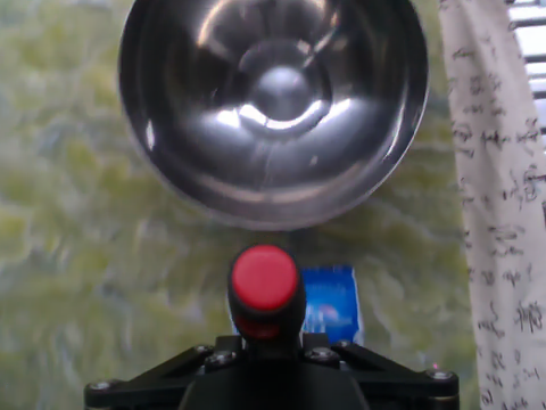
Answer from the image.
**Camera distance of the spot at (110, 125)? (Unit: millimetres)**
609 millimetres

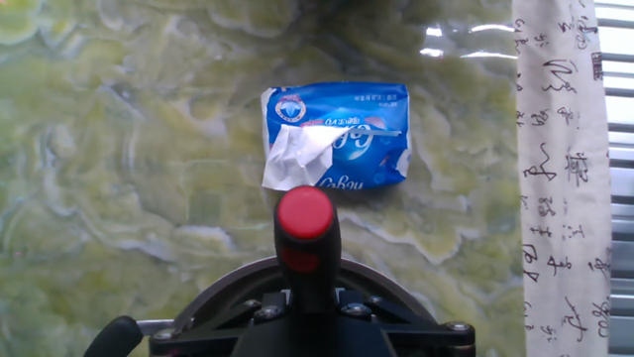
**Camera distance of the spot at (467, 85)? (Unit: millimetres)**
486 millimetres

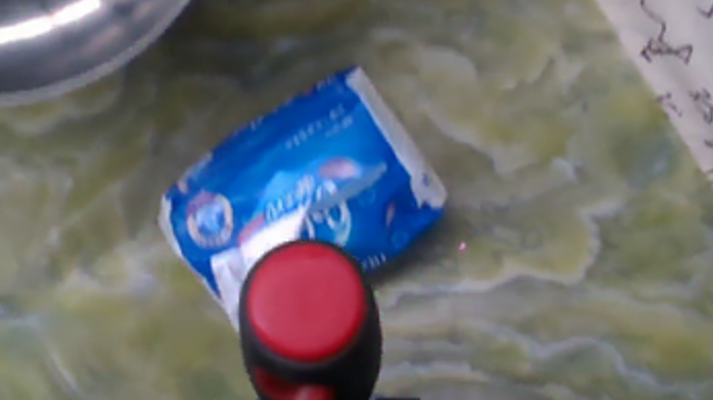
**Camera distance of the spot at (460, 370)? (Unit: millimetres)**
584 millimetres

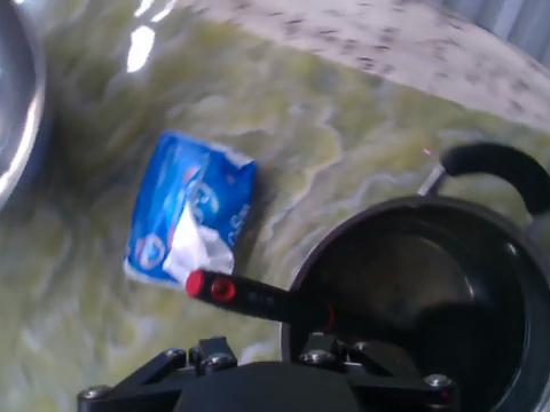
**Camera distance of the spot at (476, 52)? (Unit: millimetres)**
539 millimetres

